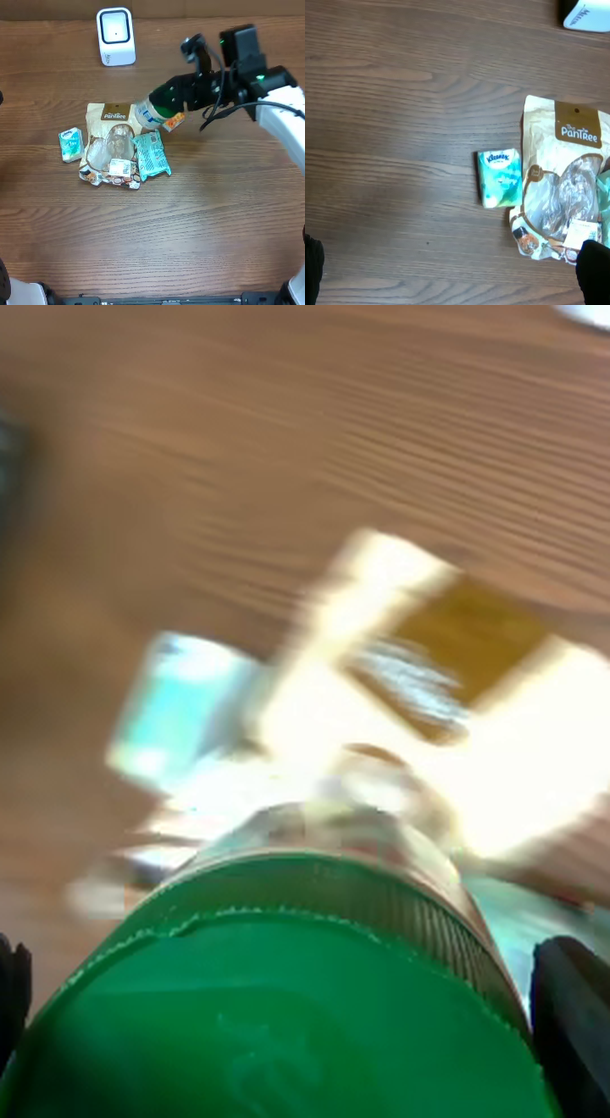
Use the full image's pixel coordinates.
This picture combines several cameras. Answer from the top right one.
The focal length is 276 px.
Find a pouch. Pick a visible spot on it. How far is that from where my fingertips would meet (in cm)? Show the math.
Where the fingertips would meet: at (444, 250), depth ≈ 9.5 cm
Pouch: at (573, 135), depth ≈ 38.0 cm
Forward = object depth - fingertip depth = 38.0 - 9.5 = 28.5 cm
Right of the fingertips ≈ 17.5 cm
Down from the fingertips ≈ -5.9 cm
Distance = √(forward² + right² + down²) = √(28.5² + 17.5² + (-5.9)²) = 34.0 cm
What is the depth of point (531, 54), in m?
0.404
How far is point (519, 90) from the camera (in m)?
0.399
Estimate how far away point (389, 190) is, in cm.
36.9
